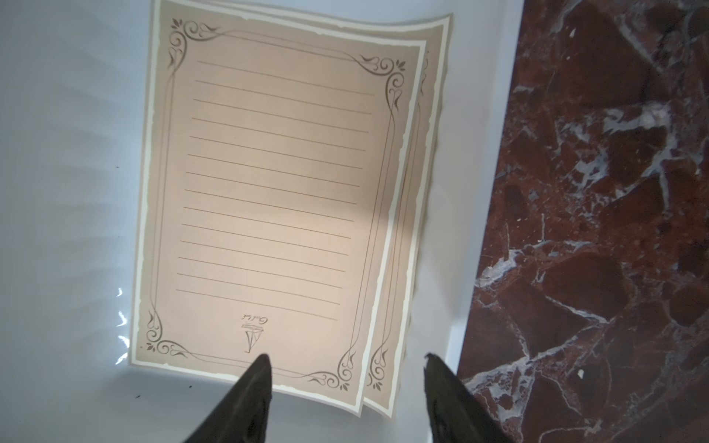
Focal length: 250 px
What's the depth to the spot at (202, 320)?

7.7 inches

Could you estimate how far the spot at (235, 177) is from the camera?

7.2 inches

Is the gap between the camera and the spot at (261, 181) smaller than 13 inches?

yes

